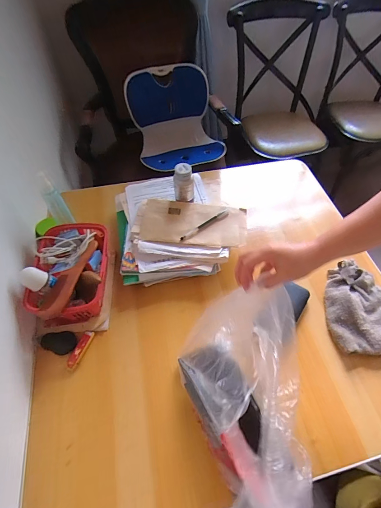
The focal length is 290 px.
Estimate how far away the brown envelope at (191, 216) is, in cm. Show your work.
Opposite edges: (139, 219), (246, 229)
Actual size: about 26.1 cm
Apparent size = sqrt((246 - 139)^2 + (229 - 219)^2) = 107 px
Distance from the camera = focal length * actual size / apparent size = 290 * 26.1 / 107 = 70.7 cm
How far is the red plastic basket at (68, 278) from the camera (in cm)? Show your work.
Opposite edges: (66, 224), (66, 330)
Actual size: about 22.9 cm
Apparent size = 330 - 224 = 106 px
Distance from the camera = focal length * actual size / apparent size = 290 * 22.9 / 106 = 62.7 cm
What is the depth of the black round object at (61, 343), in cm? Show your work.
Opposite edges: (40, 344), (78, 341)
Actual size: about 7.7 cm
Apparent size = sqrt((78 - 40)^2 + (344 - 341)^2) = 38 px
Distance from the camera = focal length * actual size / apparent size = 290 * 7.7 / 38 = 58.8 cm
